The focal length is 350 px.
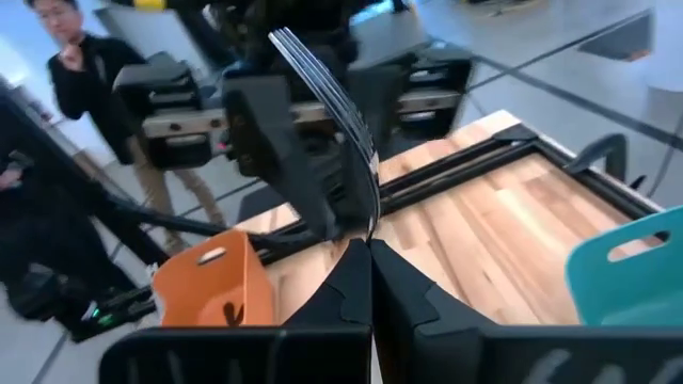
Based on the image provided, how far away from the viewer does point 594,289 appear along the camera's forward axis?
358 millimetres

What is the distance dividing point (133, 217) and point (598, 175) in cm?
74.6

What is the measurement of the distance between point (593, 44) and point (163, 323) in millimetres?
3175

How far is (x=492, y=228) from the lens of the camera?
1.769ft

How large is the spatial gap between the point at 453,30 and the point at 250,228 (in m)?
3.994

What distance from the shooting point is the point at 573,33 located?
8.985ft

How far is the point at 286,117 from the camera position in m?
0.163

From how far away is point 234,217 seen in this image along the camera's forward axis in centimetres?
261.0

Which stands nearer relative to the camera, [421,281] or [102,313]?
[421,281]

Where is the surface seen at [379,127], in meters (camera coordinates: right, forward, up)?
(0.022, 0.184, 0.036)

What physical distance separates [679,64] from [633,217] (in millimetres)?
1947

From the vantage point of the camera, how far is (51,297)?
0.668m

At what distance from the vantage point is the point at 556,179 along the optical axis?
1.844 feet

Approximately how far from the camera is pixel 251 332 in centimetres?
3.5

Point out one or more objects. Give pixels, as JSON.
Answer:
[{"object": "person", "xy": [74, 64]}, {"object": "white-handled fork", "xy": [332, 96]}]

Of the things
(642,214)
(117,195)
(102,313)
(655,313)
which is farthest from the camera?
(102,313)

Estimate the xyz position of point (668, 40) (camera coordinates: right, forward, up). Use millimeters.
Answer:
(1627, 1696, 762)

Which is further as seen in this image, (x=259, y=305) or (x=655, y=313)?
(x=259, y=305)
